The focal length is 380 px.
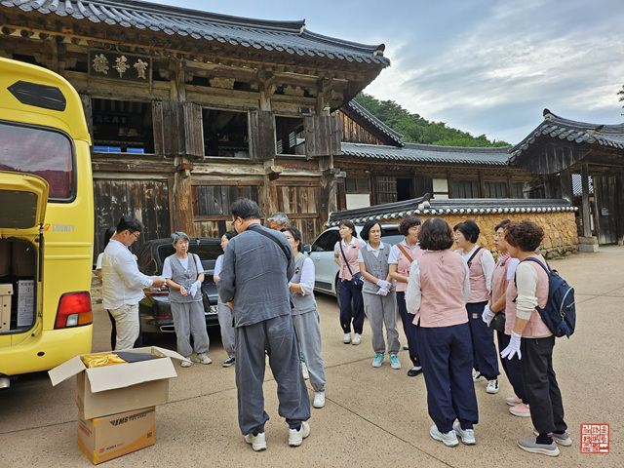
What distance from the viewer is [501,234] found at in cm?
358

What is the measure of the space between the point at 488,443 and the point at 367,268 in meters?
2.22

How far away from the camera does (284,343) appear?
2.75 m

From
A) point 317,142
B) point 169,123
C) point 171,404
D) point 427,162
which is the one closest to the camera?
point 171,404

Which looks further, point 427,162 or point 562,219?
point 427,162

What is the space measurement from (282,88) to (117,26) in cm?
449

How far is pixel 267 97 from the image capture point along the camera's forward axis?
407 inches

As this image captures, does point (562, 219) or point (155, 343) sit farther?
point (562, 219)

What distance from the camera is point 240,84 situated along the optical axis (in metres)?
10.4

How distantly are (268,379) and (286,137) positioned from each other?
9.69m

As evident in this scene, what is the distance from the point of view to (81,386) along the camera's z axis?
2.61 m

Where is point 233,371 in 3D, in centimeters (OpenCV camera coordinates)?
(-89, 156, 431)

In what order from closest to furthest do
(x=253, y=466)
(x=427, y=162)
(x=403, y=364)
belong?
1. (x=253, y=466)
2. (x=403, y=364)
3. (x=427, y=162)

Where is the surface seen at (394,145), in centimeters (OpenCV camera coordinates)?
(364, -390, 1688)

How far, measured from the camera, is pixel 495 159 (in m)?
17.6

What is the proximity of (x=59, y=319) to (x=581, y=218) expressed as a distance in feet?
53.5

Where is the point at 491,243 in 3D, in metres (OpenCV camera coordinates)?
(5.16, 0.27, 10.96)

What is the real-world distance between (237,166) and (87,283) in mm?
6901

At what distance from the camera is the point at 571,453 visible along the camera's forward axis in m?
2.47

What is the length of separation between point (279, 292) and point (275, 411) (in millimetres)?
1228

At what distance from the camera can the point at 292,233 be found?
375 cm

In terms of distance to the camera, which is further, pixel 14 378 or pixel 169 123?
pixel 169 123

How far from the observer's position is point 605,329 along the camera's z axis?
516cm
